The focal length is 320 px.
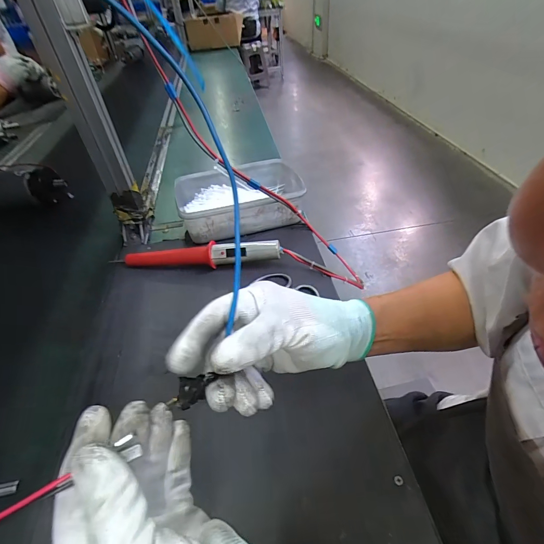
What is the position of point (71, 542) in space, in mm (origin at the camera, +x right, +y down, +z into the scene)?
(-101, 136, 161)

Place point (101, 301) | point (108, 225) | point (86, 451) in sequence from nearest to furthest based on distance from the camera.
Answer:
1. point (86, 451)
2. point (101, 301)
3. point (108, 225)

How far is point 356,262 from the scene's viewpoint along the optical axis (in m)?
1.595

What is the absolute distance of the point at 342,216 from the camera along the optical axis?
75.25 inches

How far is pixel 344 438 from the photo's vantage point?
32.3 centimetres

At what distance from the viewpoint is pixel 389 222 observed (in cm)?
186.8

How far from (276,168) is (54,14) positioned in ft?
1.290

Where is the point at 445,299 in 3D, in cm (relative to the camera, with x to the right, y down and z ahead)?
(17.8, 2.8, 32.8)

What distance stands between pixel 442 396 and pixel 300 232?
0.336 metres

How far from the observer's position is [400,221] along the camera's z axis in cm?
186.6

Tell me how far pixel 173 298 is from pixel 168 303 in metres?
0.011

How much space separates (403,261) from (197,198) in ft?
4.073

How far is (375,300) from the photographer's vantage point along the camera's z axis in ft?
0.995

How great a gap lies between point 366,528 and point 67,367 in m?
0.378

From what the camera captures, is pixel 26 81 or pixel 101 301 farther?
pixel 26 81

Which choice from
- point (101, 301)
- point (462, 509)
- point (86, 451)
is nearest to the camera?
point (86, 451)

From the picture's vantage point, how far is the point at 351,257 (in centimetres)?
163.5

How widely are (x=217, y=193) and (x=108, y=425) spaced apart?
494mm

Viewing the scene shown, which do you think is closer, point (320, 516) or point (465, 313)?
point (320, 516)

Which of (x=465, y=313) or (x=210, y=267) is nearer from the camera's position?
(x=465, y=313)

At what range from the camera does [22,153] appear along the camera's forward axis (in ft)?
3.751

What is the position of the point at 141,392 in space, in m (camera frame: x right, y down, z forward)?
(-0.152, 0.140, 0.374)

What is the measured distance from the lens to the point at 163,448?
0.695ft
